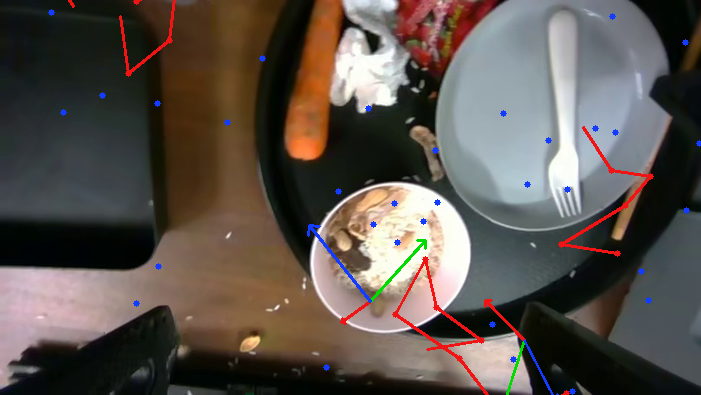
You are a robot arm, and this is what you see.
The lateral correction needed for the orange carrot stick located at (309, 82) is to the left.
